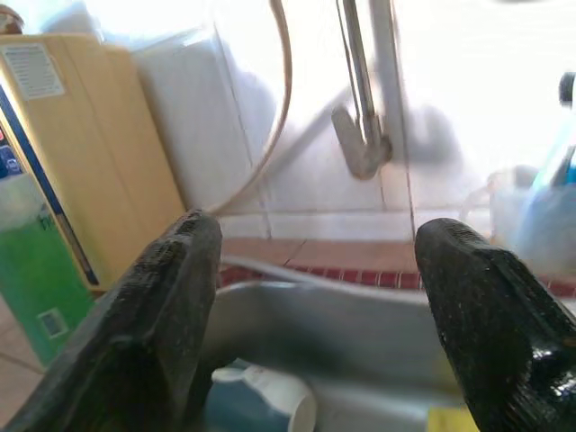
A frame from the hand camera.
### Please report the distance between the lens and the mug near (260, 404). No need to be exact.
Roughly 14 in from the viewpoint.

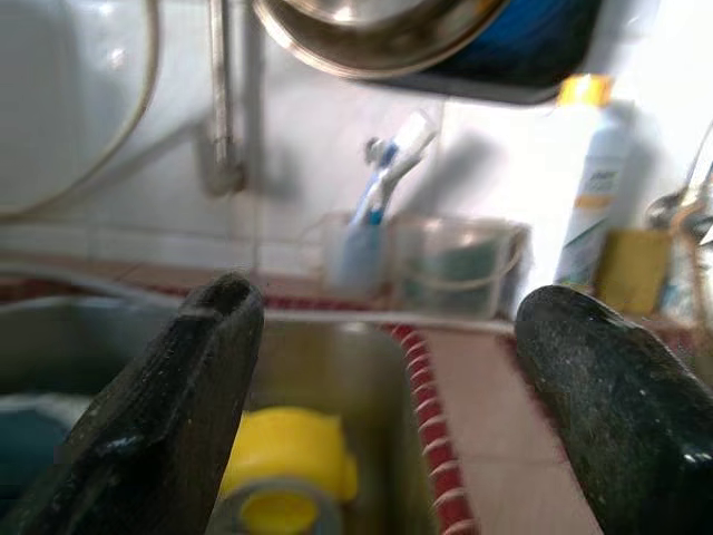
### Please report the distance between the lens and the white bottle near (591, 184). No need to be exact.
Roughly 15 in from the viewpoint.

